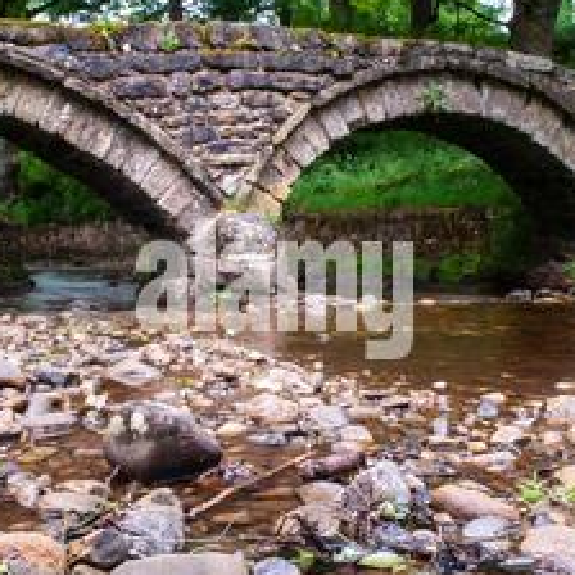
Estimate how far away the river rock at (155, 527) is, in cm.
275.4
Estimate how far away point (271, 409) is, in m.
4.301
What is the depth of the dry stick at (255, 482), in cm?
313.3
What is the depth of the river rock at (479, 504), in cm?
297.0
